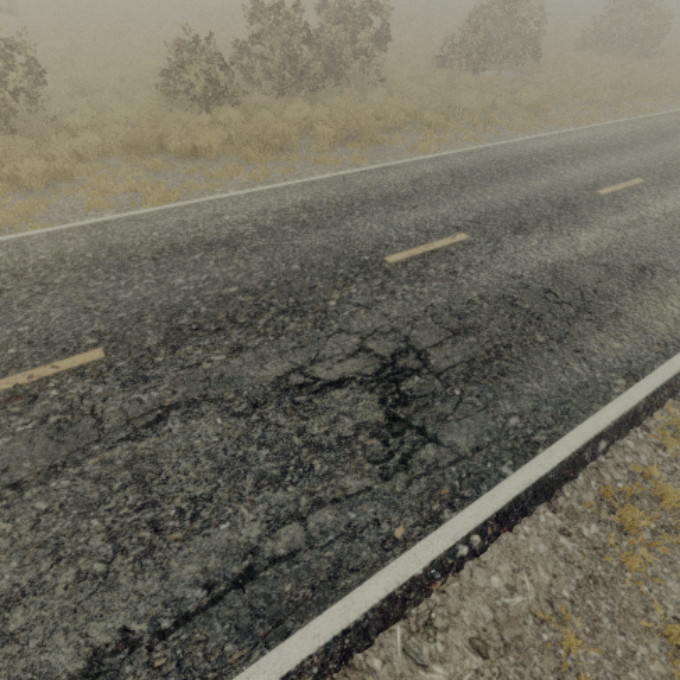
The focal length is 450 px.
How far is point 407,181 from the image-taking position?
9.58 m

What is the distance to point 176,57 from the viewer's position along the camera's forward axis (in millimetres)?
11648

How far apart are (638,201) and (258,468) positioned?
31.8ft

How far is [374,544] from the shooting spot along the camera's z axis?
362 cm

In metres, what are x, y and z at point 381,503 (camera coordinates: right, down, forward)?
(0.36, 1.45, 3.88)

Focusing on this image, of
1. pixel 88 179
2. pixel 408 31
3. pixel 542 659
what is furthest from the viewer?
pixel 408 31

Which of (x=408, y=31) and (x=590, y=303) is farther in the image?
(x=408, y=31)

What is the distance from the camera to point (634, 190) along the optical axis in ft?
32.2

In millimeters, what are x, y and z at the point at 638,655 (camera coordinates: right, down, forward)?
(2245, 2372, 3247)

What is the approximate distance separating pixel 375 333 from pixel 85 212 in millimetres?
5990

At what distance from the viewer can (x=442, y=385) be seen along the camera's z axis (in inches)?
196

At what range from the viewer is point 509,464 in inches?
169

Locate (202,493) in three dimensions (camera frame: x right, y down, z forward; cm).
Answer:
(-118, 133, 382)

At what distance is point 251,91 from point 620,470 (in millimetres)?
15659

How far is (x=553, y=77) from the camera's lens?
1947cm

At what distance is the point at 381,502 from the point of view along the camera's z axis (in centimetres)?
389

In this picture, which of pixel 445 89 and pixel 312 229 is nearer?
pixel 312 229

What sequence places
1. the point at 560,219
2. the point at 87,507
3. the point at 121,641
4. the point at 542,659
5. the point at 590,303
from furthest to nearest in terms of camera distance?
1. the point at 560,219
2. the point at 590,303
3. the point at 87,507
4. the point at 542,659
5. the point at 121,641

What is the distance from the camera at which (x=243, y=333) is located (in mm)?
5395

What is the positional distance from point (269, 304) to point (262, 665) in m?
3.95

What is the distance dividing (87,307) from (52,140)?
7.29 metres

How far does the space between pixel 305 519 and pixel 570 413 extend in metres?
3.11

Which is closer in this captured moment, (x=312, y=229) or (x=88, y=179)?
(x=312, y=229)
